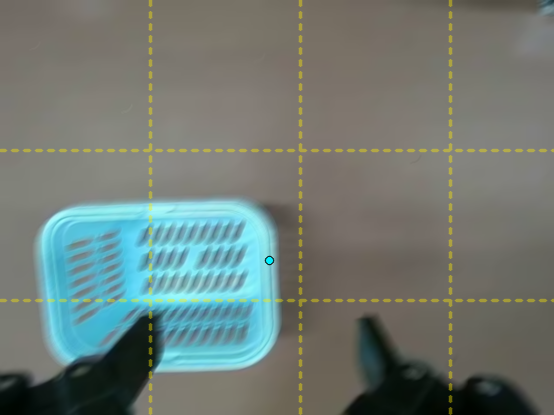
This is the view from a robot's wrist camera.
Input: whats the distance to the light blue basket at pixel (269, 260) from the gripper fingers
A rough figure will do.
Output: Around 296 mm
